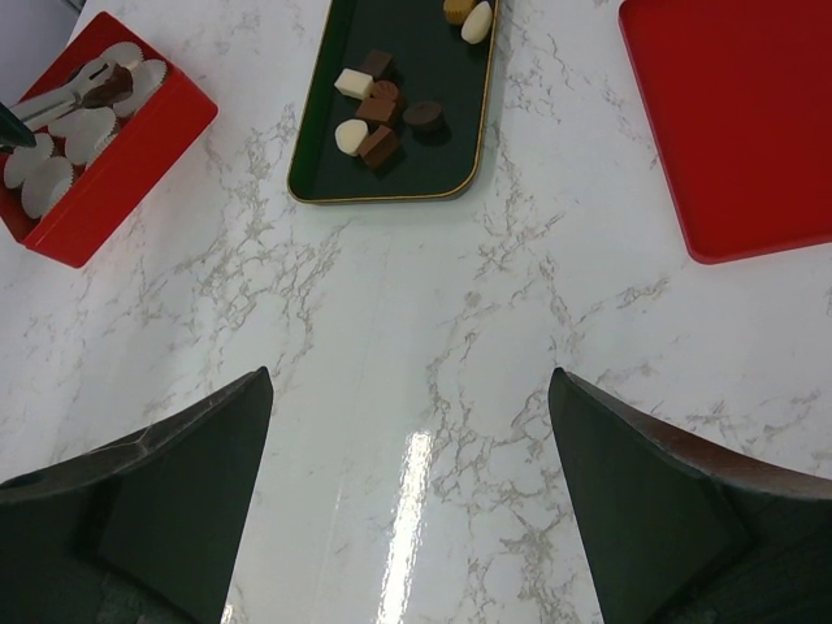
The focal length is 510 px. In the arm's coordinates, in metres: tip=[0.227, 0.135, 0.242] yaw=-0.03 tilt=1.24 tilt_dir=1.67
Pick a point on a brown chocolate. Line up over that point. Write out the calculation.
Brown chocolate: pixel (380, 146)
Going straight down, the gripper lands at: (524, 450)
Gap right in the image ≈ -0.102 m
Gap up in the image ≈ 0.263 m
Image right, in the arm's axes = (cos(yaw), sin(yaw)) = (cos(-0.03), sin(-0.03)) = (1.000, -0.030)
Image up, in the arm's axes = (-sin(yaw), cos(yaw)) = (0.030, 1.000)
Move = gap right × image right + gap up × image up = -0.102 × (1.000, -0.030) + 0.263 × (0.030, 1.000) = (-0.094, 0.266) m
Goal = tip + move = (0.227, 0.135) + (-0.094, 0.266) = (0.133, 0.401) m
Length of the move = √((-0.094)² + 0.266²) = 0.282 m
Lined up before moving (within 0.02 m)? 0.282 ≥ 0.02, so no
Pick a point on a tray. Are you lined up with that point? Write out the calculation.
Tray: pixel (446, 70)
Going straight down, the gripper lands at: (524, 450)
Gap right in the image ≈ -0.043 m
Gap up in the image ≈ 0.347 m
Image right, in the arm's axes = (cos(yaw), sin(yaw)) = (cos(-0.03), sin(-0.03)) = (1.000, -0.030)
Image up, in the arm's axes = (-sin(yaw), cos(yaw)) = (0.030, 1.000)
Move = gap right × image right + gap up × image up = -0.043 × (1.000, -0.030) + 0.347 × (0.030, 1.000) = (-0.033, 0.348) m
Goal = tip + move = (0.227, 0.135) + (-0.033, 0.348) = (0.194, 0.483) m
Length of the move = √((-0.033)² + 0.348²) = 0.350 m
Lined up (within 0.02 m)? 0.350 ≥ 0.02, so no
